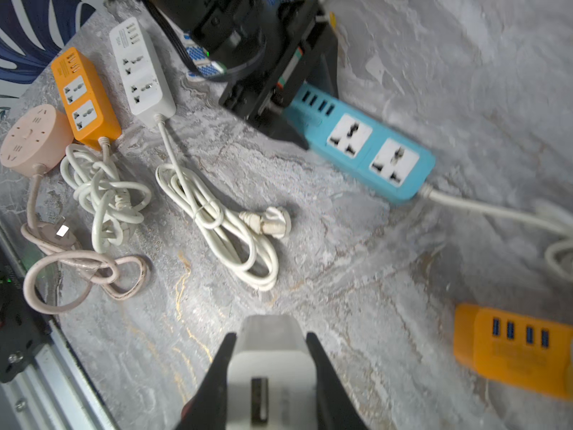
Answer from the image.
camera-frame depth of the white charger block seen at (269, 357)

70 mm

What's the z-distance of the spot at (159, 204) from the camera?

300 mm

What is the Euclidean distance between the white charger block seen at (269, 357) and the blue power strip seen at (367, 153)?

217 mm

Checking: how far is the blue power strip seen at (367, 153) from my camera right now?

244 mm

